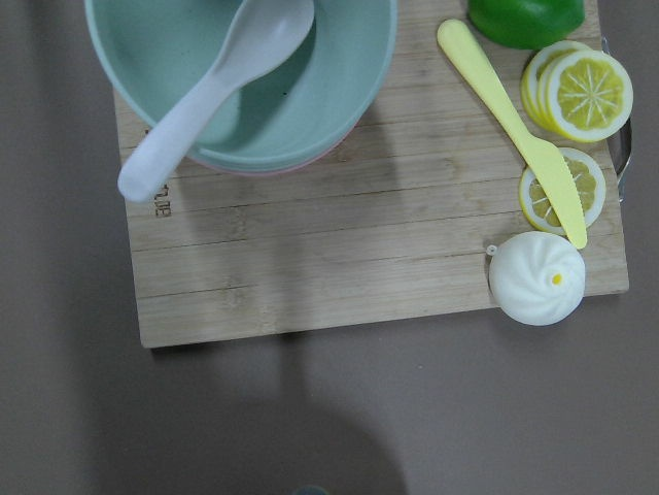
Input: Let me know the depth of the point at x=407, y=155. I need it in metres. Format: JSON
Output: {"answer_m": 0.323}
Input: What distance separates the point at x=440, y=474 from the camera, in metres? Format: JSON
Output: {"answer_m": 0.327}
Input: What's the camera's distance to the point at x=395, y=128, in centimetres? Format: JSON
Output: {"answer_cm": 32.2}
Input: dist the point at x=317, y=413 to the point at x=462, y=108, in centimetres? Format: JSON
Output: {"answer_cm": 23.0}
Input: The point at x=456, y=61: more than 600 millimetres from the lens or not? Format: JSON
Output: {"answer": false}
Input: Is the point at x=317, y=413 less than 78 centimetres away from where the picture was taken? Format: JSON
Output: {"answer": true}
